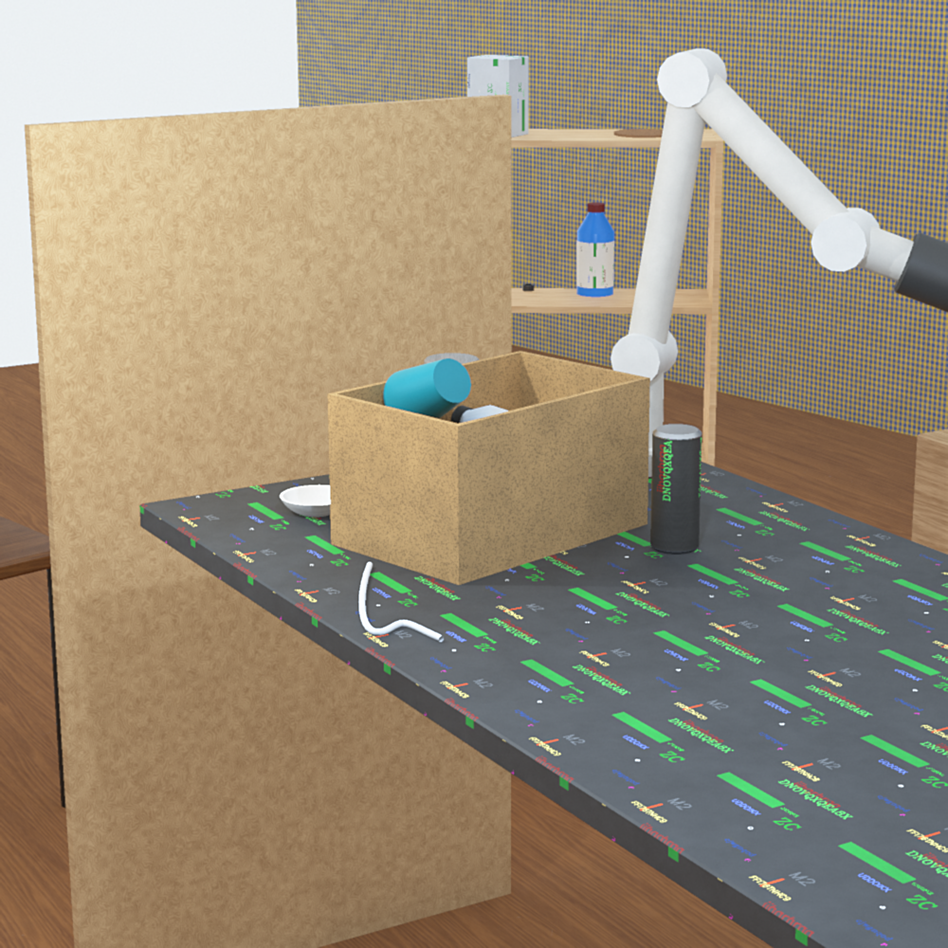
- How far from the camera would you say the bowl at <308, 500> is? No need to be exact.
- 2.5 metres.
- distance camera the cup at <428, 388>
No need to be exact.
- 2.3 metres.
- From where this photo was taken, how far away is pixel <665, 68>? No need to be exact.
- 2.4 metres.
